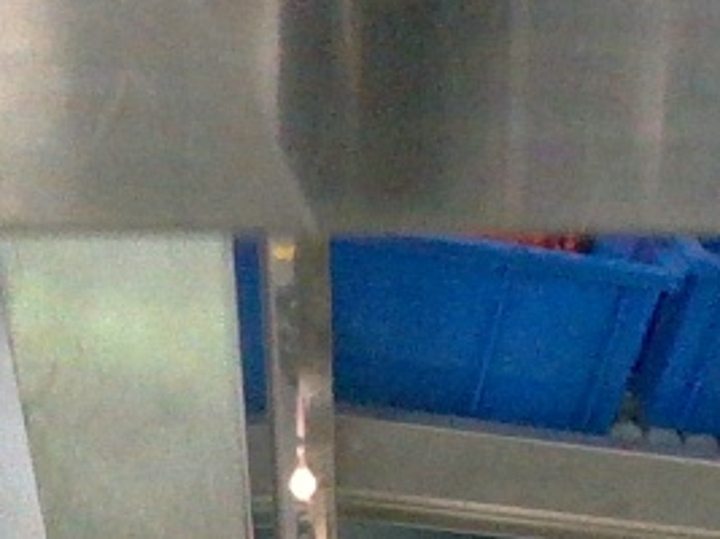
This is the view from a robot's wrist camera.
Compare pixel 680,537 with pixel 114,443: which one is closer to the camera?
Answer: Pixel 114,443
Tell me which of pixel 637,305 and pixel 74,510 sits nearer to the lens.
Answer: Pixel 74,510
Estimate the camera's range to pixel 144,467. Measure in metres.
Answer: About 0.186 meters
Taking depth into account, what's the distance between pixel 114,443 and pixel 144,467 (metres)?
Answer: About 0.007 meters
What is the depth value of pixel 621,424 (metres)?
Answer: About 0.966 meters
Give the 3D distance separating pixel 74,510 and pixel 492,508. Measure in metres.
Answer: About 0.765 meters
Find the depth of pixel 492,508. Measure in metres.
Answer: About 0.918 meters
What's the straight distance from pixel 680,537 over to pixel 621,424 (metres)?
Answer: About 0.114 meters
